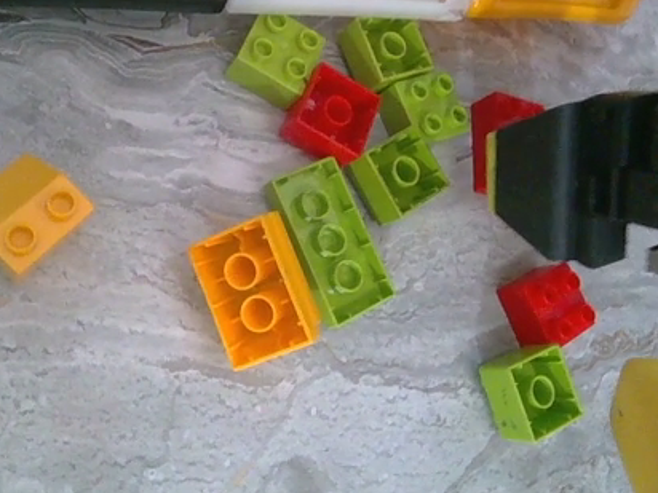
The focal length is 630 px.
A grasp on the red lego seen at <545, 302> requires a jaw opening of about 3.8cm.
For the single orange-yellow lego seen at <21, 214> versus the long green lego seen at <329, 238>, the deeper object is the long green lego.
